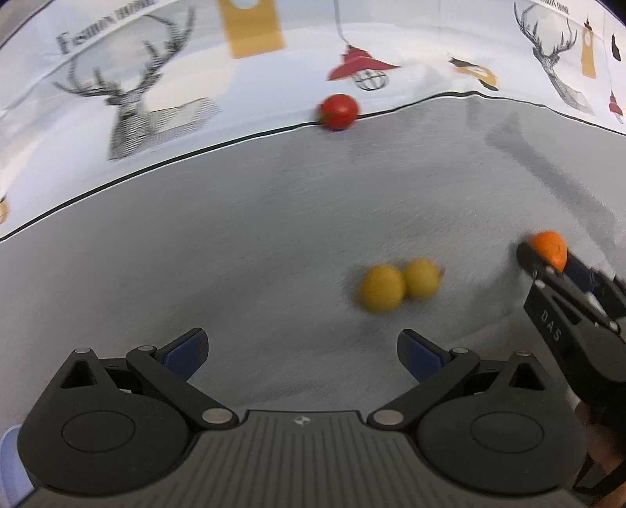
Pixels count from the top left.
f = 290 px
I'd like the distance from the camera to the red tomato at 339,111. 20.6 centimetres
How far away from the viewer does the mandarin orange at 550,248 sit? 15.1 centimetres
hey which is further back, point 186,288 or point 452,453 Point 186,288
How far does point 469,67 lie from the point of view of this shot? 23.9 centimetres
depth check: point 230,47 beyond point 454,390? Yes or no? Yes
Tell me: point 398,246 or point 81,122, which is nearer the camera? Point 398,246
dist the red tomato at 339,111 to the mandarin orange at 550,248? 18.9 centimetres
